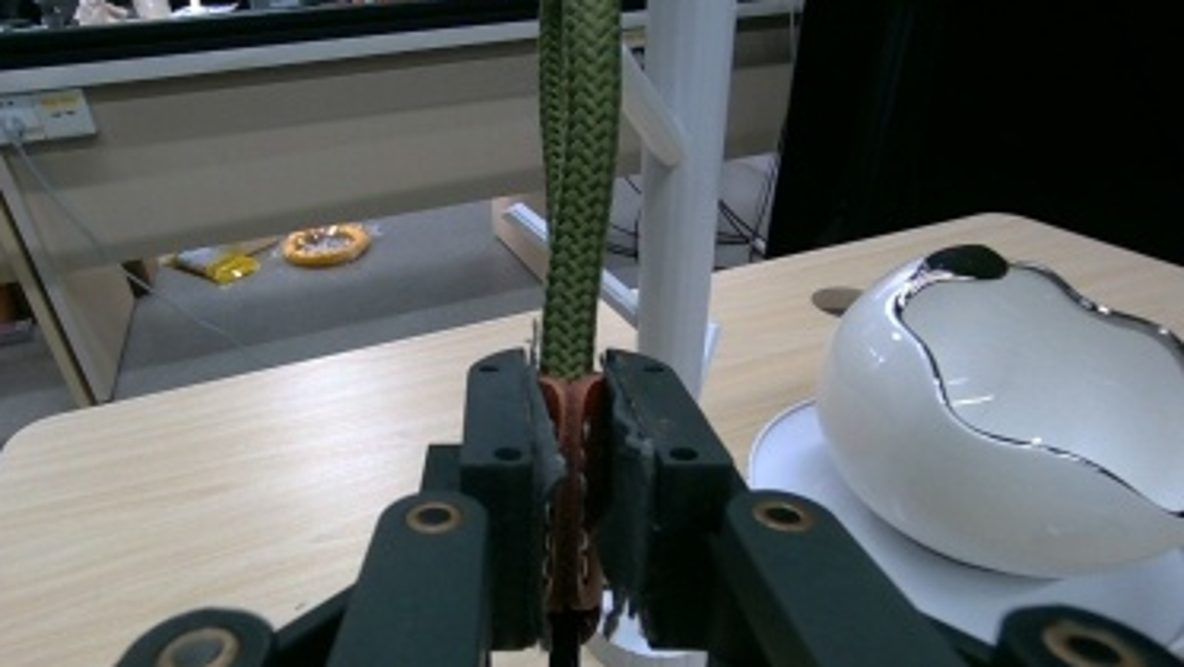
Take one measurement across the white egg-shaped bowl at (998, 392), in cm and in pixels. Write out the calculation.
Real size: about 11.3 cm
Edges: (999, 258), (999, 570)
Size in the image = 570 - 258 = 312 px
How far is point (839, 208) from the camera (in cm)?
153.2
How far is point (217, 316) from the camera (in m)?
1.906
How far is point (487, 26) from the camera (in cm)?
125.8
